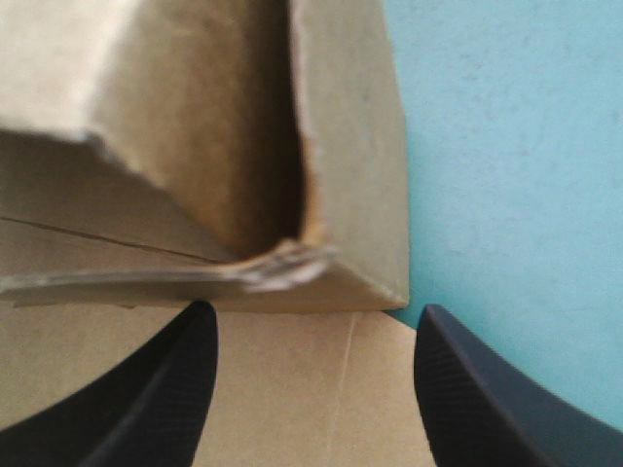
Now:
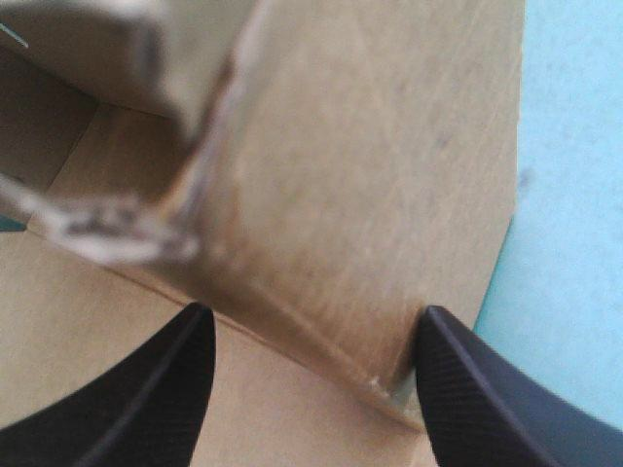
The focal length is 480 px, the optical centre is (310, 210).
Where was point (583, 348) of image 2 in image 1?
[451, 178]
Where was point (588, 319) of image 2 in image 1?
[451, 155]
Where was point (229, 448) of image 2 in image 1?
hidden
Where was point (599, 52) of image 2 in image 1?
out of view
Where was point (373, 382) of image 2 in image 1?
moved
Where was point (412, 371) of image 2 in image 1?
on the gripper
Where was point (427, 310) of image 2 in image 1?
on the gripper
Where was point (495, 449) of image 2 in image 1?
on the gripper
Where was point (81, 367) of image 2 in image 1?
[29, 315]
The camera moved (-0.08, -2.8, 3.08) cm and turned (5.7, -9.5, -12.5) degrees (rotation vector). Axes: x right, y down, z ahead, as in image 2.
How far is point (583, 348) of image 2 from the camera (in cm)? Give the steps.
In image 1: (451, 178)
Lens distortion: small
With the camera's turn undone = (451, 178) rotated by (-5.7, 9.5, 12.5) degrees = (541, 267)
Disparity in y = 267 - 348 = -81 px
Pixels from centre = 267 - 210 = 57 px
Depth = (focal length * move down - pixels from centre * move ahead) / disparity = (480 * (-2.8) - 57 * 3.08) / (-81) = (-1344 - 175.56) / (-81) = -1519.56 / (-81) = 18.8 cm
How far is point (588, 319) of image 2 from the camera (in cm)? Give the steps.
In image 1: (451, 155)
Lens distortion: small
With the camera's turn undone = (451, 155) rotated by (-5.7, 9.5, 12.5) degrees = (546, 243)
Disparity in y = 243 - 319 = -76 px
Pixels from centre = 243 - 210 = 33 px
Depth = (focal length * move down - pixels from centre * move ahead) / disparity = (480 * (-2.8) - 33 * 3.08) / (-76) = (-1344 - 101.64) / (-76) = -1445.64 / (-76) = 19.0 cm
